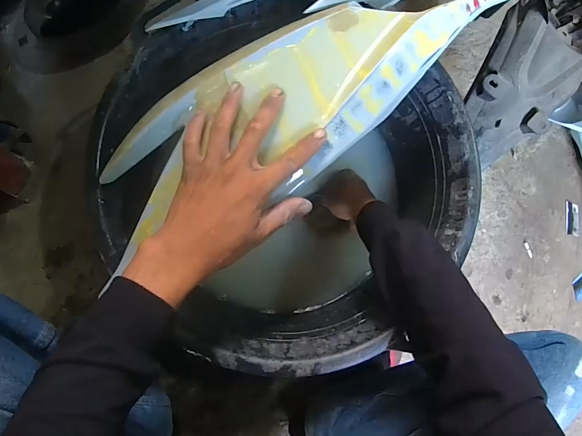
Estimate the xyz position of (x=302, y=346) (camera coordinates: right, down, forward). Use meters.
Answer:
(0.014, 0.149, 0.419)

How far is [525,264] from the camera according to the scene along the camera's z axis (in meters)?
0.736

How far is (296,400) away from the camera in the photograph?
1.948ft

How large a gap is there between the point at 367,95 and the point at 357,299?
0.271 m

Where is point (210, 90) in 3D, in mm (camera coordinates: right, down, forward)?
(-75, -121, 335)

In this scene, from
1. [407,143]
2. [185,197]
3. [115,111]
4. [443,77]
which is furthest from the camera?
[407,143]

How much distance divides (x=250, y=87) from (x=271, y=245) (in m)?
0.238

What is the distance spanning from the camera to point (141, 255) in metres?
0.273

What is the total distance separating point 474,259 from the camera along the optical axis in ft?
2.328

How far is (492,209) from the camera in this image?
737mm

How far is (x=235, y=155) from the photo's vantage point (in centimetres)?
30.4

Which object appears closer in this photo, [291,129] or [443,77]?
[291,129]

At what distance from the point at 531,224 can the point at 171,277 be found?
2.681 feet

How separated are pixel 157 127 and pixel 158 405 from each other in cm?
37.9

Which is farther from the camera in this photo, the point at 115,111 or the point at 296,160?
the point at 115,111

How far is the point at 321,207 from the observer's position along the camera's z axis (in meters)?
0.540

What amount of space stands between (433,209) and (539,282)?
0.494 meters

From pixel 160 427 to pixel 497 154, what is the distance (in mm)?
705

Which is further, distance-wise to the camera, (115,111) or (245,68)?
(115,111)

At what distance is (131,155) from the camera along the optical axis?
0.347 metres

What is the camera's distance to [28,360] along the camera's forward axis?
0.247 meters

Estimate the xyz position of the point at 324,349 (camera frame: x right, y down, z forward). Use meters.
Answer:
(0.040, 0.150, 0.409)

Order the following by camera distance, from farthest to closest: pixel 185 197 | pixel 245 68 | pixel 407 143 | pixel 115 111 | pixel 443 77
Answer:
pixel 407 143 → pixel 443 77 → pixel 115 111 → pixel 245 68 → pixel 185 197
